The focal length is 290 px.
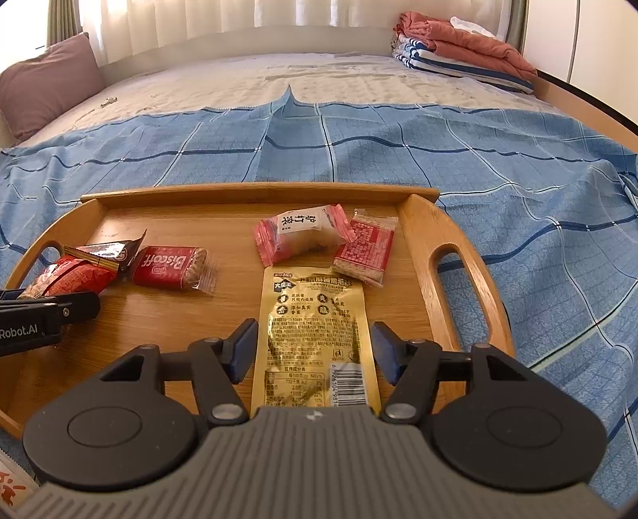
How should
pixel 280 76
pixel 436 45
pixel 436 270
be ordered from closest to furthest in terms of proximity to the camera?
pixel 436 270, pixel 280 76, pixel 436 45

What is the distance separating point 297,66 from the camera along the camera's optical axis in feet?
2.79

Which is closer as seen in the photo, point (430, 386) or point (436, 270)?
point (430, 386)

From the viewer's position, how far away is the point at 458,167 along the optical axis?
0.34 metres

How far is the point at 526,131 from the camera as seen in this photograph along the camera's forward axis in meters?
0.47

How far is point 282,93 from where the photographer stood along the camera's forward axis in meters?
0.58

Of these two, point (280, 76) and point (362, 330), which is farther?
point (280, 76)

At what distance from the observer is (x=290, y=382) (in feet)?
0.47

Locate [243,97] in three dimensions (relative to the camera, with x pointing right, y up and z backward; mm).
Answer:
(-157, 339, -570)

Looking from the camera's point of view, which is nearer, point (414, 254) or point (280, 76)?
point (414, 254)

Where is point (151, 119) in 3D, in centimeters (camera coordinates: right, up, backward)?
(-32.1, 26.3, -47.8)

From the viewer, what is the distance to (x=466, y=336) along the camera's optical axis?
0.521 ft

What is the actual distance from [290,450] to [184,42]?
1.60 metres

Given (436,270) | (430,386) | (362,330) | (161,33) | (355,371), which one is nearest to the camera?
(430,386)

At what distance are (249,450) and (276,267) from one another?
0.527 feet

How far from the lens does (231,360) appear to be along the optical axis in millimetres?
88

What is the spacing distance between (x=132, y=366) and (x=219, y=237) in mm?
164

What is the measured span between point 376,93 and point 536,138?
1.208ft

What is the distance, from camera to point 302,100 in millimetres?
537

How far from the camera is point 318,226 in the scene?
20.7 cm

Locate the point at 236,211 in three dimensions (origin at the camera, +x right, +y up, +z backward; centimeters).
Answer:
(-6.8, 3.7, -25.0)

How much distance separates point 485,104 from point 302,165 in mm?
607

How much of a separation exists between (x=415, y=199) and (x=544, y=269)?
0.13m
